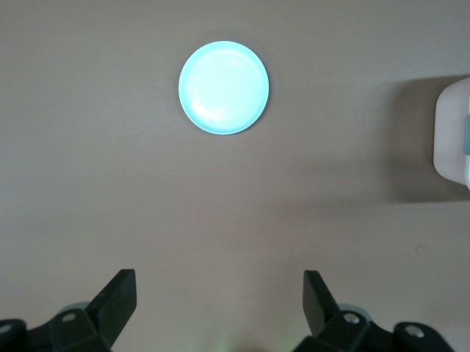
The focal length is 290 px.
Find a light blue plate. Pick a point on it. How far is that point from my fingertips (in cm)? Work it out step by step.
Where the fingertips would meet: at (219, 286), depth ≈ 16.4 cm
Light blue plate: at (224, 83), depth ≈ 58.9 cm
Forward = object depth − fingertip depth = 58.9 − 16.4 = 42.5 cm
Right of the fingertips ≈ -1.7 cm
Down from the fingertips ≈ -26.0 cm
Total distance = √(forward² + right² + down²) = √(42.5² + (-1.7)² + (-26.0)²) = 49.9 cm
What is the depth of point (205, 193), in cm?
63.6
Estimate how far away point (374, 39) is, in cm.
56.3
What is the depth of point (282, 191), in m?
0.624
